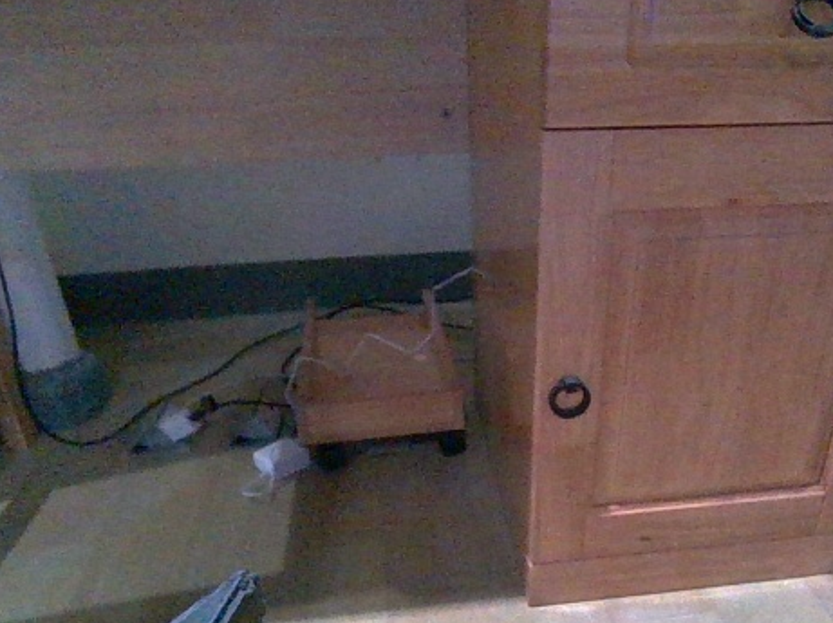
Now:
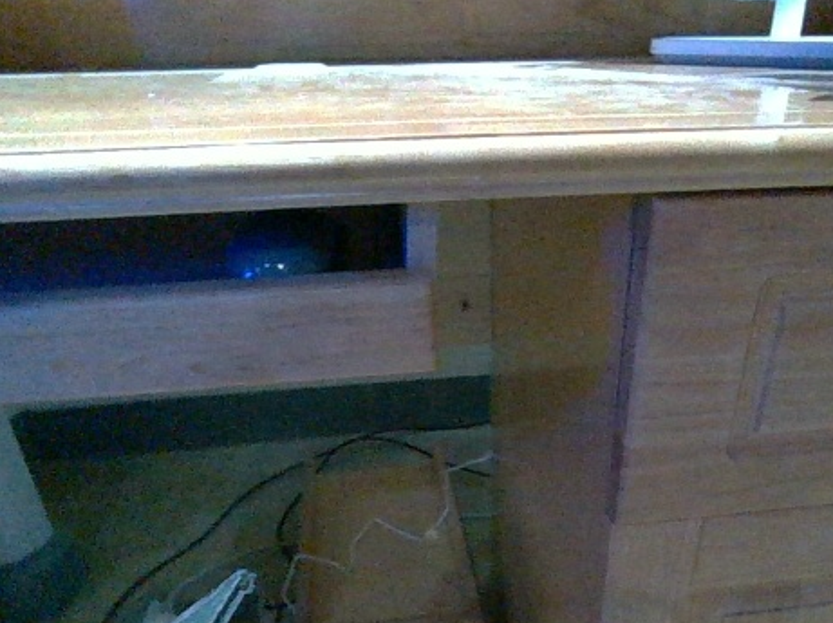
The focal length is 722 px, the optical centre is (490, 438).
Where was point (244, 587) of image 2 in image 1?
on the gripper
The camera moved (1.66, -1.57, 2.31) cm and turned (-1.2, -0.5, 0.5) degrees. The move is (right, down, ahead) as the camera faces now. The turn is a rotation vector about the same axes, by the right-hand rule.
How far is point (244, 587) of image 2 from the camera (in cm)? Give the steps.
Same point in image 1: it moves with the camera, so can't triangulate
Depth by eye ~ 9.6 cm
